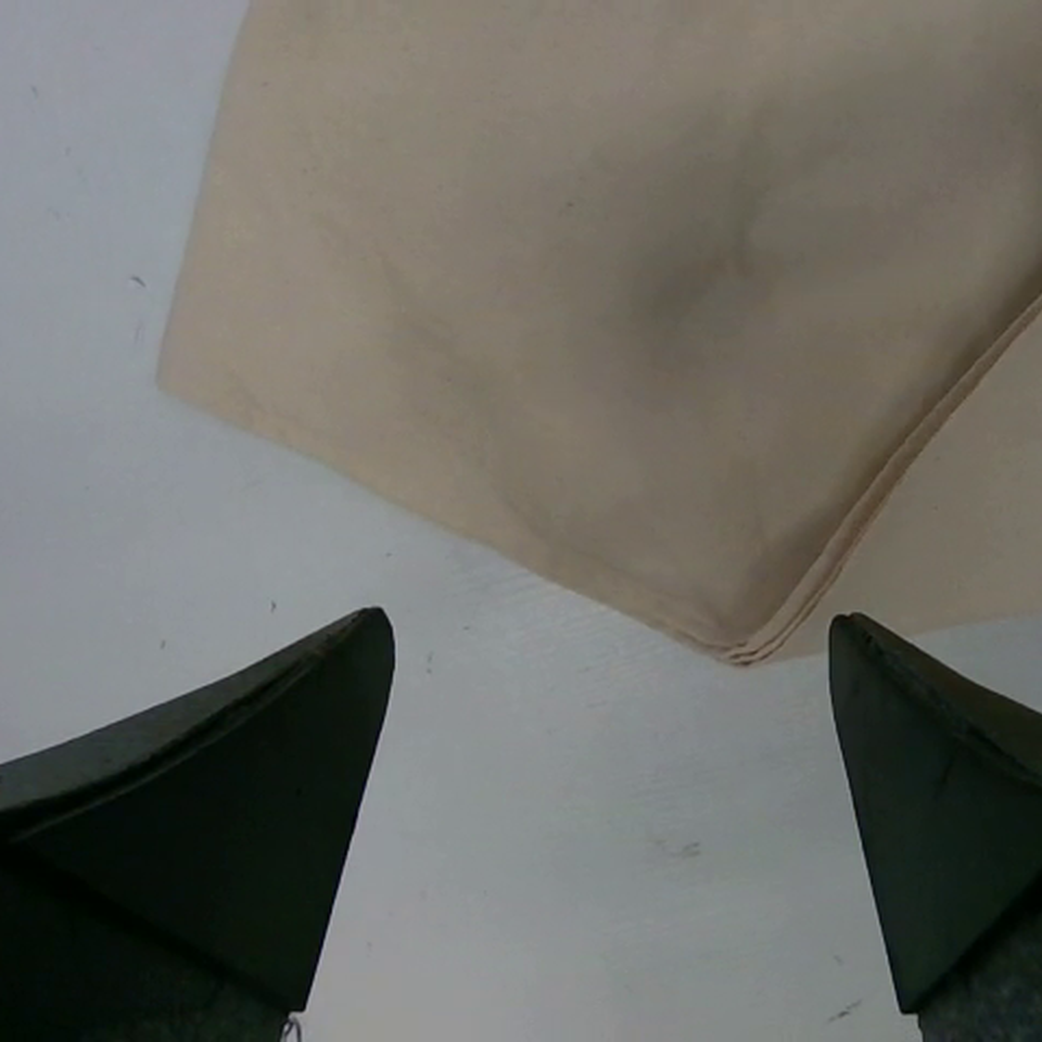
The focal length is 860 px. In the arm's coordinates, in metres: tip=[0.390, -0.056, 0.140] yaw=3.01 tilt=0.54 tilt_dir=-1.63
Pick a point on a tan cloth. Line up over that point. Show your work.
Tan cloth: pixel (624, 283)
Going straight down, the gripper lands at: (647, 451)
Offset right in the image ≈ -0.008 m
Offset up in the image ≈ 0.050 m
Image right, in the arm's axes = (cos(yaw), sin(yaw)) = (cos(3.01), sin(3.01)) = (-0.991, 0.131)
Image up, in the arm's axes = (-sin(yaw), cos(yaw)) = (-0.131, -0.991)
Move = offset right · image right + offset up · image up = -0.008 · (-0.991, 0.131) + 0.050 · (-0.131, -0.991) = (0.001, -0.051) m
Target = tip + move = (0.390, -0.056) + (0.001, -0.051) = (0.391, -0.107) m
Length of the move = √(0.001² + (-0.051)²) = 0.051 m
Already lined up (within 0.02 m)? 0.051 ≥ 0.02, so no
